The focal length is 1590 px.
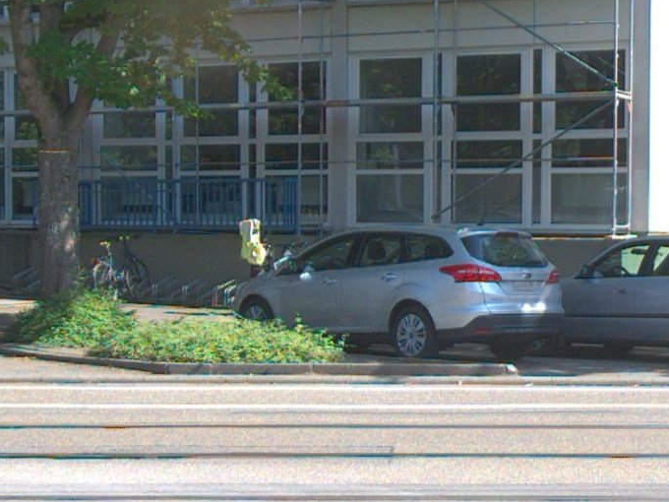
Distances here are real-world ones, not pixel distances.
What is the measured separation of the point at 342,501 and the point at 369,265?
9.83 metres

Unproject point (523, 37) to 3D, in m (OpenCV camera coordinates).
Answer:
(3.12, -3.35, 26.08)

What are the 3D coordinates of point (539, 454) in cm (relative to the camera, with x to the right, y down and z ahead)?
(134, 128, 1035)

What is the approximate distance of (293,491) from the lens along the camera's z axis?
8.96 metres

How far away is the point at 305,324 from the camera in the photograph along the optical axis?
18.7 m

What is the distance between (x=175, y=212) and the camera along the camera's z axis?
93.8 feet

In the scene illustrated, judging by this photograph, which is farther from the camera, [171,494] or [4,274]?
[4,274]

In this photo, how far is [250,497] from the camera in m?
8.81

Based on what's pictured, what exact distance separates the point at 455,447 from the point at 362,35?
17.6 meters

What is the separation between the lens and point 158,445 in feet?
35.8

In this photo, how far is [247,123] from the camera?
28809 millimetres

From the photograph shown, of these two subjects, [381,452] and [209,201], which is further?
[209,201]

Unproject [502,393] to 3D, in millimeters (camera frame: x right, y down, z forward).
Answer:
(1532, 1238, 14395)

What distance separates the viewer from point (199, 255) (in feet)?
89.5

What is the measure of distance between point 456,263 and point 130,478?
808 centimetres

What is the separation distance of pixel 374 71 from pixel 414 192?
235cm

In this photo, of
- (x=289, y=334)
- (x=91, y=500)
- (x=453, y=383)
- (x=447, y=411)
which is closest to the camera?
(x=91, y=500)

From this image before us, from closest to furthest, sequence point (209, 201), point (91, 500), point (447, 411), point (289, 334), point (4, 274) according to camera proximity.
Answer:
point (91, 500) → point (447, 411) → point (289, 334) → point (209, 201) → point (4, 274)

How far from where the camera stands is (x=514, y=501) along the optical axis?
843cm

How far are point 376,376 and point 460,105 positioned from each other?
11.6m

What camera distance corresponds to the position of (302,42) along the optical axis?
27.2 metres

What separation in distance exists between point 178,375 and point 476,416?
4.39m
